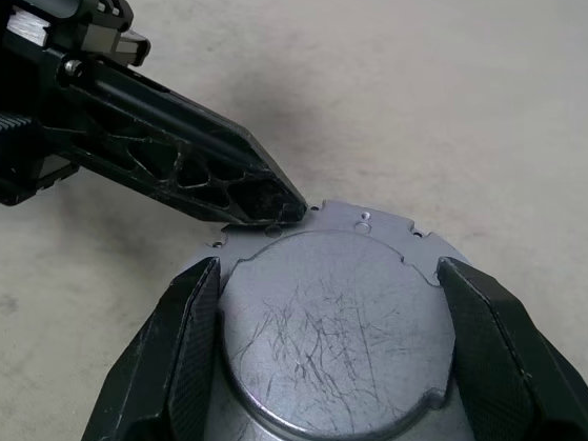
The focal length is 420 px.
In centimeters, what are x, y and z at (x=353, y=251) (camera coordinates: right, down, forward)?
(1.5, 0.8, 10.7)

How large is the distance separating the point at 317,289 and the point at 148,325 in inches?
1.58

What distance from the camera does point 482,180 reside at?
159mm

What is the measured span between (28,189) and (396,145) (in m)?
0.130

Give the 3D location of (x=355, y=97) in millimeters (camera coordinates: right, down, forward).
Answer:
(28, -57, 193)

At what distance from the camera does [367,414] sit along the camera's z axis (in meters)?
0.081

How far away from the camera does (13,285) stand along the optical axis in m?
0.121

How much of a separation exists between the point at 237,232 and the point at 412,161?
0.274ft

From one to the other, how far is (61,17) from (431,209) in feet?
0.404

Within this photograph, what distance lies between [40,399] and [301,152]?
116 millimetres

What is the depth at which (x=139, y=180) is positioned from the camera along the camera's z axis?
0.346ft

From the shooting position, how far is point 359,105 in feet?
0.618

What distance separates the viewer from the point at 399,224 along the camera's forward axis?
0.386ft

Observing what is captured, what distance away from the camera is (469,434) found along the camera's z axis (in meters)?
0.081

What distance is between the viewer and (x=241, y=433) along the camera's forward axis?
8.1cm

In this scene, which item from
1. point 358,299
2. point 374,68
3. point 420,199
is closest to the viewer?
point 358,299

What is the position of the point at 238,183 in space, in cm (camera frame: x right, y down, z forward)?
(-1.4, -1.0, 10.8)

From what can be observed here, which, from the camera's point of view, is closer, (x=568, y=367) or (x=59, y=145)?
(x=568, y=367)

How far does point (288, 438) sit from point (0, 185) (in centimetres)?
9.0

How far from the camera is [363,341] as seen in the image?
3.58 inches

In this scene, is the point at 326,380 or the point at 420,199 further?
the point at 420,199

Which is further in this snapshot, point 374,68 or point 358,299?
point 374,68

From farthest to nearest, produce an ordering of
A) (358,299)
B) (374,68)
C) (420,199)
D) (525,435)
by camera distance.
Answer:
(374,68) → (420,199) → (358,299) → (525,435)
